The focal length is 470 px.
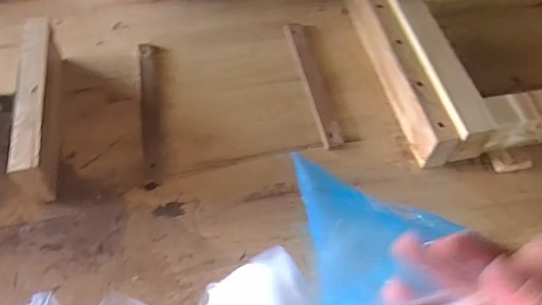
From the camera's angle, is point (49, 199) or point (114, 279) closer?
point (114, 279)

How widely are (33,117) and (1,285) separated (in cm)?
19.3

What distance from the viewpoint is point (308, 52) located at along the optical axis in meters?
0.725

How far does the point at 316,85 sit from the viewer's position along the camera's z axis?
0.684 metres

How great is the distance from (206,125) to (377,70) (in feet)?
0.886

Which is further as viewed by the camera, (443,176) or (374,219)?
(443,176)

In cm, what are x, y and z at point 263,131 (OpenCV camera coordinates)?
(-1.0, -2.9, 64.1)

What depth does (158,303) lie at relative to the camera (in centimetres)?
50.6

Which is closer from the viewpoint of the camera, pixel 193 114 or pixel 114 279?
pixel 114 279

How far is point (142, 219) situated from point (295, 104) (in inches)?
10.34

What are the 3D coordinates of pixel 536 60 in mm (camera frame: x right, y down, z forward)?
(419, -146, 737)

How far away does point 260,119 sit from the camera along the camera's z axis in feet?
2.139

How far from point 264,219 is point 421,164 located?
22.3 cm

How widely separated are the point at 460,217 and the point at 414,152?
0.103 m

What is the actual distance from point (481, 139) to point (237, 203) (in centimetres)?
31.1

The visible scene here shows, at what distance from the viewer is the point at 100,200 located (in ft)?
1.896

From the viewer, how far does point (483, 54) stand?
2.493 ft

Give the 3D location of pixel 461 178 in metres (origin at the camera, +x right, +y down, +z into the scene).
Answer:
(0.251, 0.034, 0.614)

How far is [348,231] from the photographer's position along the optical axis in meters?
0.429

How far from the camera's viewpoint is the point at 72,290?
0.515 metres

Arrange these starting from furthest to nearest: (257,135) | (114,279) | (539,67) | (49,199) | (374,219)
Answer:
1. (539,67)
2. (257,135)
3. (49,199)
4. (114,279)
5. (374,219)

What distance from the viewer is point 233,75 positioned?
2.273 ft

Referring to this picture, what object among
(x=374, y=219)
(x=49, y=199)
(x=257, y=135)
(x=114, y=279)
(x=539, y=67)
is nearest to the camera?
(x=374, y=219)
